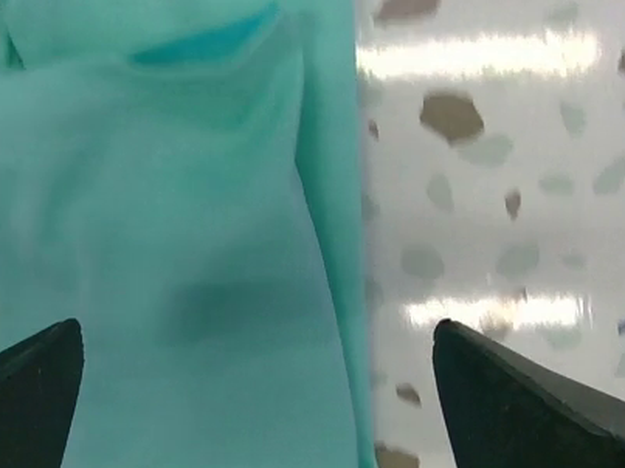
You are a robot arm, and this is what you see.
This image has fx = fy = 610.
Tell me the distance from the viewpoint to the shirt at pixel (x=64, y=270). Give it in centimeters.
About 20.5 centimeters.
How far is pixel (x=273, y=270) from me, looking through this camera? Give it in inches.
About 7.9 inches.
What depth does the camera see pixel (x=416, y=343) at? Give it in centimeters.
About 22.0 centimeters.
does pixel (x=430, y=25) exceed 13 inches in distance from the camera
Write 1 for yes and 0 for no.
0
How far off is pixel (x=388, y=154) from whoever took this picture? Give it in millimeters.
About 207 millimeters.
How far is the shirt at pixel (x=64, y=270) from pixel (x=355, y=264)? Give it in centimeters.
About 10.1 centimeters.
